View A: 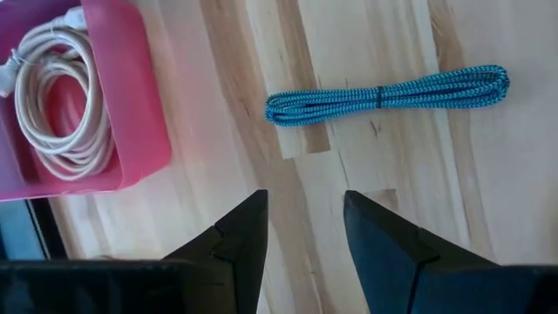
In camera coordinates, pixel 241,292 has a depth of 6.9 cm.
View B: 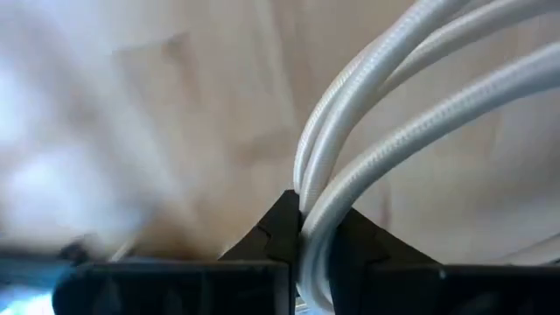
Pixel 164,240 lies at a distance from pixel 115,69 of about 13.2 cm.
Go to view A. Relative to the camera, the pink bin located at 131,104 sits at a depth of 25.3 cm.
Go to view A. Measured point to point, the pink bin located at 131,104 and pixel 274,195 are 15.4 cm apart.
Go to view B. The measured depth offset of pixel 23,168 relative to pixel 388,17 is 9.4 cm.
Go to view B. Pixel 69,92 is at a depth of 15.7 cm.
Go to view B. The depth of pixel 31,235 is 24.8 cm.
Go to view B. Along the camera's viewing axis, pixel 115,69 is 14.4 cm out.
